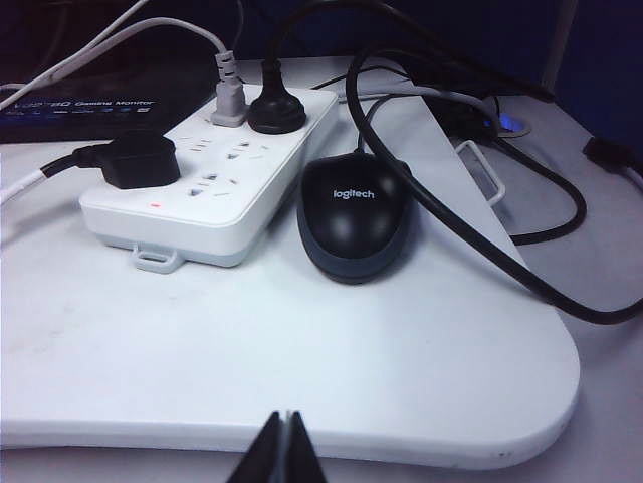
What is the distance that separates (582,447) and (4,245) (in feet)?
0.983

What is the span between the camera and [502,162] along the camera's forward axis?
0.445 meters

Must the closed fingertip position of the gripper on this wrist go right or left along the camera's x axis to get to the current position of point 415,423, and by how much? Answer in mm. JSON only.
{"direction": "right", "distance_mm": 40}

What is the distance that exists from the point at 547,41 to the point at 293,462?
604 millimetres

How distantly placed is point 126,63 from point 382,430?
43.1 cm

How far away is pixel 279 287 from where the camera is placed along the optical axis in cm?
21.3

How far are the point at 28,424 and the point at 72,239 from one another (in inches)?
4.18

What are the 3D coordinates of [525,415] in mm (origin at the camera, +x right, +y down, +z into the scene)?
(71, 62, 164)

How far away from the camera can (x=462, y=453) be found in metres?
0.161

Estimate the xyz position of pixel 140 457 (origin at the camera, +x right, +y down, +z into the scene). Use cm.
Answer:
(-7.4, 8.6, 18.1)

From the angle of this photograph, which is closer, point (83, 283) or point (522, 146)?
point (83, 283)

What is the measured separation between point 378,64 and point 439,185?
26.5cm

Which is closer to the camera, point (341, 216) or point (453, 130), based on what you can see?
point (341, 216)

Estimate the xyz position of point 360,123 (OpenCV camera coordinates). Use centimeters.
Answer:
(1.7, -6.1, 23.8)

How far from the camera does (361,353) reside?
0.604 ft

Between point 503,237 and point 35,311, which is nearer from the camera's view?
point 35,311

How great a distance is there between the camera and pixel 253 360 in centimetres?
18.1

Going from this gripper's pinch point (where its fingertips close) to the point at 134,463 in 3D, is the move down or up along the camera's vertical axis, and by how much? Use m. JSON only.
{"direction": "down", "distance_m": 0.050}

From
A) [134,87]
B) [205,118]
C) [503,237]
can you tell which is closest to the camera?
[503,237]

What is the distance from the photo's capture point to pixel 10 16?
47.4 cm

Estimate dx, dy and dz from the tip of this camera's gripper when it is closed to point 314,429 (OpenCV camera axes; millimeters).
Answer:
(5, 29, 64)

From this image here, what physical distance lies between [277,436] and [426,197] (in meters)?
0.150

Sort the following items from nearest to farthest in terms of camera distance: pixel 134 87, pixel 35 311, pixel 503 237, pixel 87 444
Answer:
pixel 87 444
pixel 35 311
pixel 503 237
pixel 134 87

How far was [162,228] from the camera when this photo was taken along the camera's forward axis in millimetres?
219

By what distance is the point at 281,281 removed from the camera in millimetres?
216

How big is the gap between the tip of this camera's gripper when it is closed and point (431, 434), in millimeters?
84

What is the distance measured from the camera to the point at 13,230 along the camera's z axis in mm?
250
